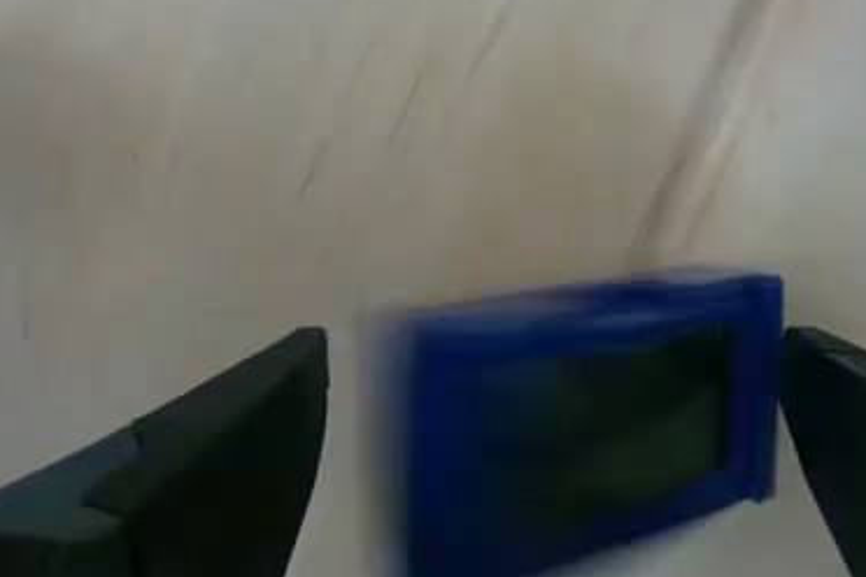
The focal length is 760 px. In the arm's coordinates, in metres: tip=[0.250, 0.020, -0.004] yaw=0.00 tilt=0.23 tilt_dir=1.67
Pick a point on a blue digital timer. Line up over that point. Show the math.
Blue digital timer: at (587, 440)
Spot straight below the gripper: (558, 356)
Offset right in the image ≈ 0.004 m
Offset up in the image ≈ -0.011 m
Image right, in the arm's axes = (cos(yaw), sin(yaw)) = (cos(0.00), sin(0.00)) = (1.000, 0.000)
Image up, in the arm's axes = (-sin(yaw), cos(yaw)) = (0.000, 1.000)
Move = offset right × image right + offset up × image up = 0.004 × (1.000, 0.000) + (-0.011) × (0.000, 1.000) = (0.004, -0.011) m
Goal = tip + move = (0.250, 0.020) + (0.004, -0.011) = (0.254, 0.009) m
Distance to move = √(0.004² + (-0.011)²) = 0.012 m
Lined up before the move (within 0.02 m)? 0.012 < 0.02, so yes
